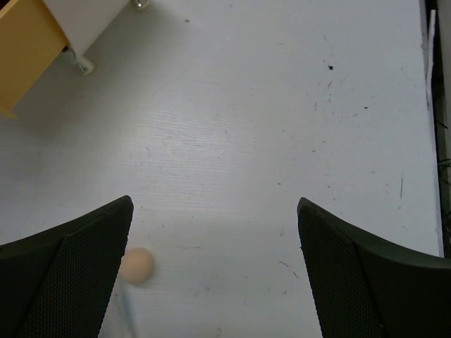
Measured sideways from the fingers, the position of the orange-yellow drawer at pixel <33, 39> is 159 millimeters left.
